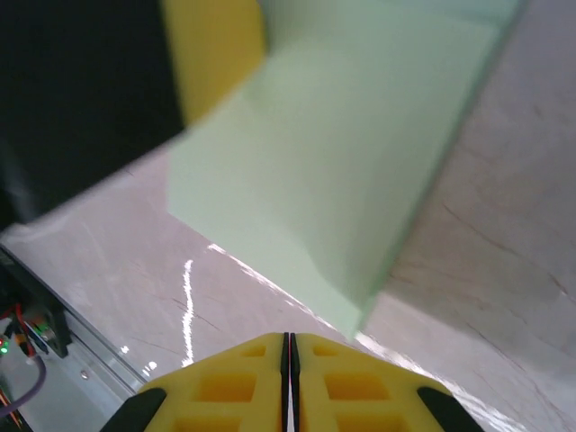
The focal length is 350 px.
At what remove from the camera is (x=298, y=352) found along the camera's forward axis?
7.7 centimetres

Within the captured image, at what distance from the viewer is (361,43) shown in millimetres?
83

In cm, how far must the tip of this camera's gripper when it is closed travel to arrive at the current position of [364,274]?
3.2

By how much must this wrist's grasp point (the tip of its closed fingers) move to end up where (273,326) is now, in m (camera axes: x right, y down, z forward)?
(-0.006, 0.009, 0.049)

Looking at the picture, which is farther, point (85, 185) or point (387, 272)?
point (387, 272)

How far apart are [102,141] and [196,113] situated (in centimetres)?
1.9

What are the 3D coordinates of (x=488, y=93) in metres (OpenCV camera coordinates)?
(0.042, -0.026, 0.072)

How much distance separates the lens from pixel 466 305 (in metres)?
0.092

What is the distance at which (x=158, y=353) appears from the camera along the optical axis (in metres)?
0.217

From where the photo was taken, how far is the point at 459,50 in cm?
7.2

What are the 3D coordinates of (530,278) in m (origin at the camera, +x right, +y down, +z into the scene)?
(0.057, 0.014, 0.080)

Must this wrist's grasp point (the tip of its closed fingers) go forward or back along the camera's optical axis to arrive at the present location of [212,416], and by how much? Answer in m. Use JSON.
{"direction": "back", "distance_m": 0.036}

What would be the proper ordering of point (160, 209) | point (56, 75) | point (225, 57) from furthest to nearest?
point (160, 209)
point (225, 57)
point (56, 75)

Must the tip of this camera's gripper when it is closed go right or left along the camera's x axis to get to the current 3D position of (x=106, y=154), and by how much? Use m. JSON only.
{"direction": "left", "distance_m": 0.035}

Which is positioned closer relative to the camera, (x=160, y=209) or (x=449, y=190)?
(x=449, y=190)

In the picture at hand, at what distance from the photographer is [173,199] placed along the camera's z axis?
149 mm

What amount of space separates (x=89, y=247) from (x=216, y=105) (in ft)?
0.602

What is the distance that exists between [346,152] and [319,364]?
0.054 meters

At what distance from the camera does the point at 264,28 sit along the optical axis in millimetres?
94

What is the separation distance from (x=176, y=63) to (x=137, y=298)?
0.565ft

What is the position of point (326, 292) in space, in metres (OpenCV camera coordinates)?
(0.014, 0.025, 0.118)

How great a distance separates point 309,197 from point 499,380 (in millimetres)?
72

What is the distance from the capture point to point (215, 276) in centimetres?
15.2

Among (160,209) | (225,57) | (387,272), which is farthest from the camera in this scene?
(160,209)

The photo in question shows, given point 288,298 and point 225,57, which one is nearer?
point 225,57

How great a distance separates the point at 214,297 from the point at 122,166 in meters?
0.101

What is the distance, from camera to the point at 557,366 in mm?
84
